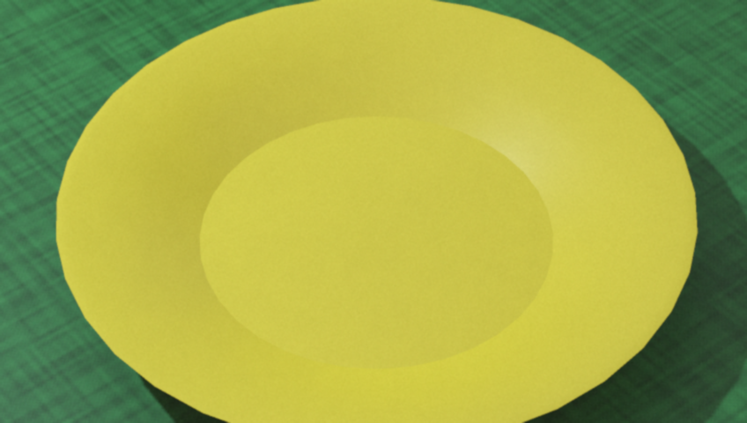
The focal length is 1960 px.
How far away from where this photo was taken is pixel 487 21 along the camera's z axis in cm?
57.5

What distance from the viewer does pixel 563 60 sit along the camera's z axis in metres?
0.564

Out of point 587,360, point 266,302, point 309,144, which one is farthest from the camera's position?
point 309,144

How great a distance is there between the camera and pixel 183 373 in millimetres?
481

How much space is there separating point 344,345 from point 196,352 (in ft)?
0.129

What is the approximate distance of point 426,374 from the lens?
493 mm

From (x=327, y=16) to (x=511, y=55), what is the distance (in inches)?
2.20

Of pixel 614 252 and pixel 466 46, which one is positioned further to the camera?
pixel 466 46

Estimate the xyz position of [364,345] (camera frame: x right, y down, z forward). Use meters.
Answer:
(-0.002, 0.034, 0.504)

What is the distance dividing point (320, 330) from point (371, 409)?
0.124 ft

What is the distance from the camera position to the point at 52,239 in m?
0.537

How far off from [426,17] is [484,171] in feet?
0.184

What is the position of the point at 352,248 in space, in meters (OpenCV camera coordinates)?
(-0.006, 0.010, 0.529)

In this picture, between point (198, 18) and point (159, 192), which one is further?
point (198, 18)

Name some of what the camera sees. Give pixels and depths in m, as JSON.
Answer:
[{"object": "plate", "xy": [376, 218], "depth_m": 0.537}]

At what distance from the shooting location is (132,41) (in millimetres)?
597

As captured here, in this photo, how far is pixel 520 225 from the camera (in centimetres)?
53.5

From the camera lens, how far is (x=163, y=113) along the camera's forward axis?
1.813 ft
